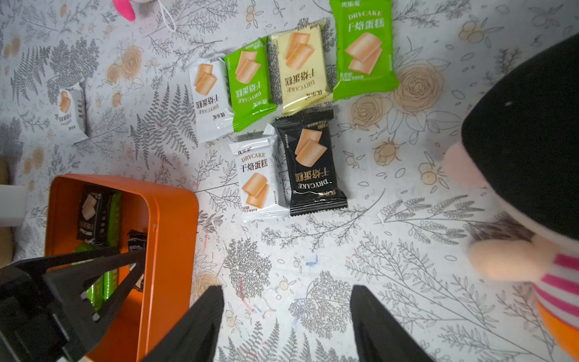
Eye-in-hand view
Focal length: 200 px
Report the horizontal and vertical correction that brings the gripper in line with the white packet at pixel column 208, row 71. Answer in inches.
Answer:
left 3, up 4
Along the line the hand is pointing, how far ahead of the fingertips does the orange storage box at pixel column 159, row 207 lie (inches)?
Answer:
4
If I'm the end effector, what's the offset to the green packet at pixel column 365, row 64 from my fingertips (inches)?
Answer:
right 2, up 4, forward 5
how far is the hand from the black packet at pixel column 316, row 194 at the finger tips
Answer in inches.
Answer:
4
